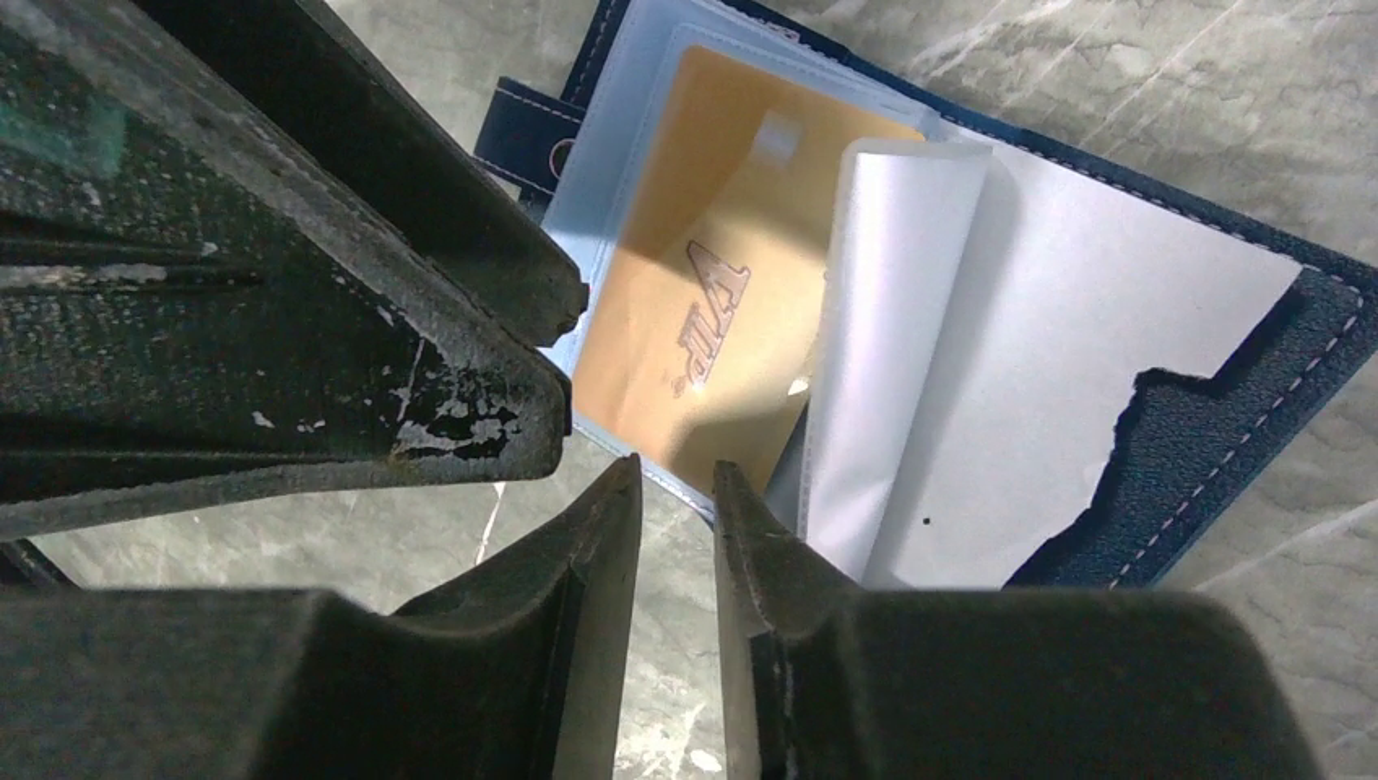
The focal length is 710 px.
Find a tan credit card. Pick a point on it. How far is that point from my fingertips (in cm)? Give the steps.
Where the fingertips would meet: pixel (674, 475), depth ≈ 14.9 cm
Tan credit card: pixel (691, 372), depth ≈ 16.2 cm
Forward = object depth - fingertip depth = 16.2 - 14.9 = 1.3 cm
Right of the fingertips ≈ 0.3 cm
Down from the fingertips ≈ -2.2 cm
Straight-line distance = sqrt(forward^2 + right^2 + down^2) = sqrt(1.3^2 + 0.3^2 + (-2.2)^2) = 2.6 cm
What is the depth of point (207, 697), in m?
0.030
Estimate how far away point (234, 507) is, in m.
0.255
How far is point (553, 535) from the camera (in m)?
0.100
